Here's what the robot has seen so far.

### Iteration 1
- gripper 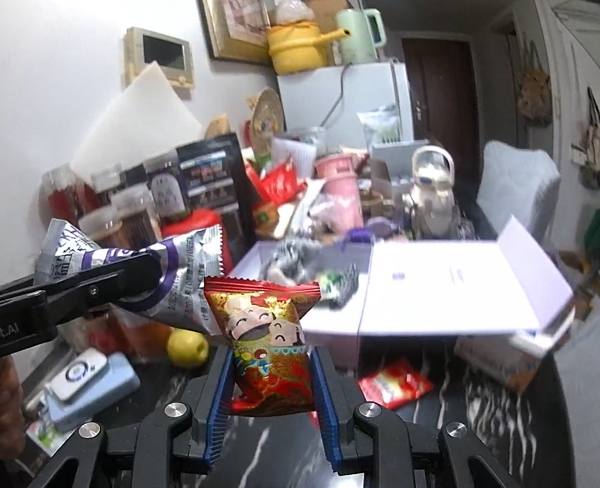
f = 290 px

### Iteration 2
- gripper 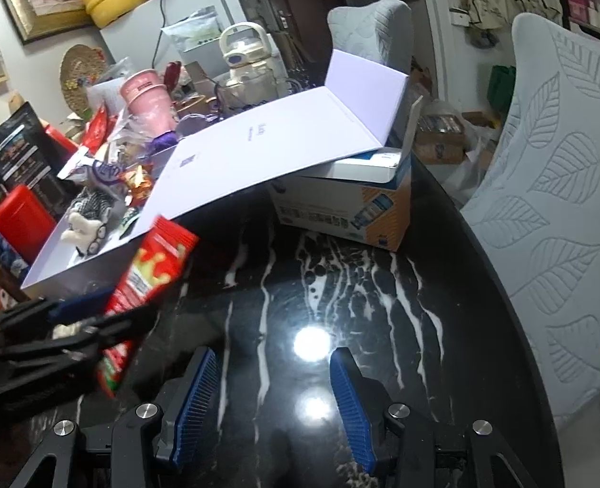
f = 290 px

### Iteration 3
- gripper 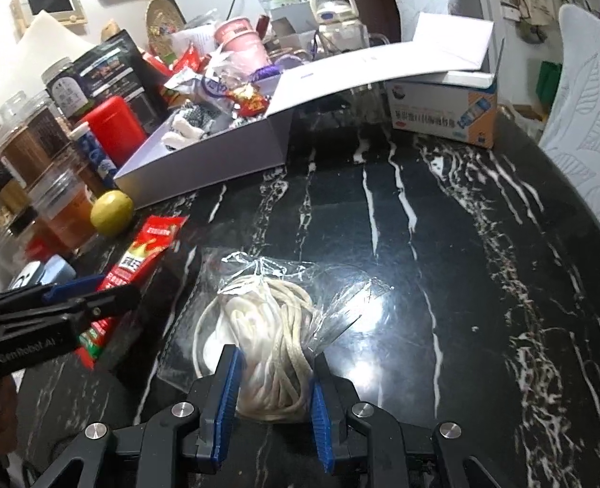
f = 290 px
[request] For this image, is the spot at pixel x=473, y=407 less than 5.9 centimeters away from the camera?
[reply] No
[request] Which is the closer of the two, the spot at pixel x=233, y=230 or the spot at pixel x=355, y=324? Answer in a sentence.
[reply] That would be the spot at pixel x=355, y=324.
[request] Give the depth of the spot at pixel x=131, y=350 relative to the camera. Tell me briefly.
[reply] Somewhere near 19.0 centimeters.
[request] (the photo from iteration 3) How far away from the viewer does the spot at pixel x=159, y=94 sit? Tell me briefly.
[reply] 46.7 centimeters from the camera.
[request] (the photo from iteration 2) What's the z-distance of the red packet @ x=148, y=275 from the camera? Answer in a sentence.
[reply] I'd estimate 17.2 centimeters.
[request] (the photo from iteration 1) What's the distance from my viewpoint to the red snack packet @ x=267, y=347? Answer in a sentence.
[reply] It's about 10.5 centimeters away.
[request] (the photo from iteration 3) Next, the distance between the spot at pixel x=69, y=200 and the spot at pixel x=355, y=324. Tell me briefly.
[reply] Looks like 37.1 centimeters.
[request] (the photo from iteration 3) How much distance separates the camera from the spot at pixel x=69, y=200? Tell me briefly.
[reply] About 29.3 centimeters.
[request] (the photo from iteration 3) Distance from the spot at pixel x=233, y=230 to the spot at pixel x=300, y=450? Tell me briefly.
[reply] Approximately 18.9 centimeters.
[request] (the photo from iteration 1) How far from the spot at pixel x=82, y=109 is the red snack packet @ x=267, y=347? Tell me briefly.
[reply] Looks like 59.8 centimeters.
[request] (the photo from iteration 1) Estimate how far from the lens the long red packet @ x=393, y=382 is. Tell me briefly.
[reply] Roughly 29.9 centimeters from the viewpoint.
